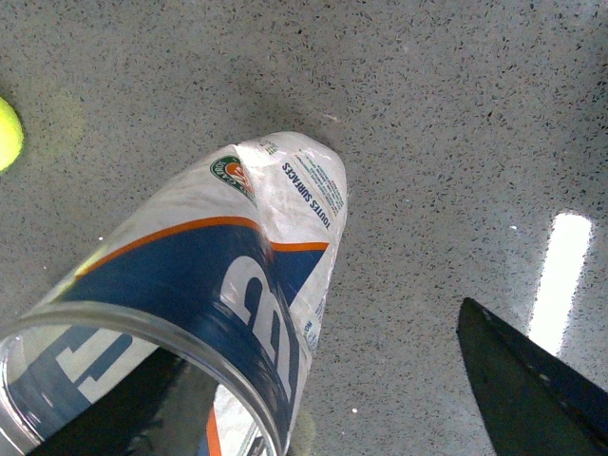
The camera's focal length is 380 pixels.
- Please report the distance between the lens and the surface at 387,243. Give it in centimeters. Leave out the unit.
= 27.4
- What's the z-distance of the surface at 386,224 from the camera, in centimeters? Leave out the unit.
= 26.9
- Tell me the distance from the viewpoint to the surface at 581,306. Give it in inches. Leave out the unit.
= 10.4
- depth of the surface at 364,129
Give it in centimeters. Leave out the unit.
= 24.9
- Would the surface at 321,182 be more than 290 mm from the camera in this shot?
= No.
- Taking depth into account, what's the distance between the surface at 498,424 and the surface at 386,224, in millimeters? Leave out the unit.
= 193
